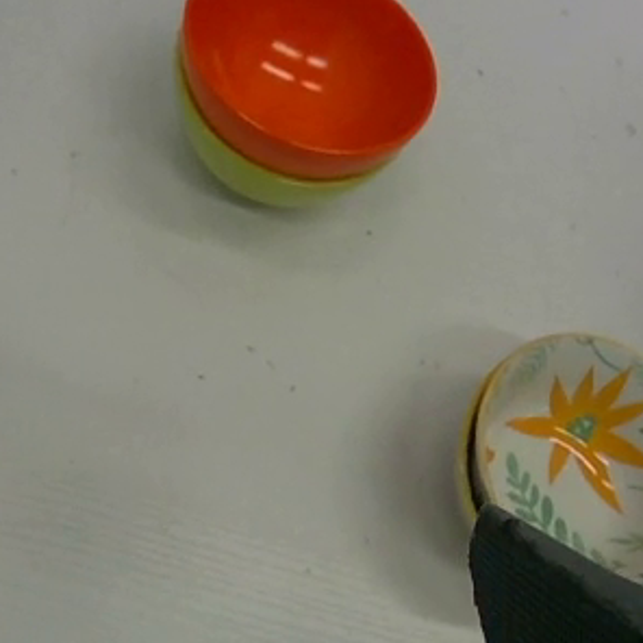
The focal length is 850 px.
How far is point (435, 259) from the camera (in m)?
0.434
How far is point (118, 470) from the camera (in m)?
0.365
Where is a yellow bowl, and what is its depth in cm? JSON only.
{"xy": [248, 179], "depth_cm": 36.7}
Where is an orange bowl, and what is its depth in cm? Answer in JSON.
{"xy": [307, 64], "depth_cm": 39.2}
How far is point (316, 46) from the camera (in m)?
0.390
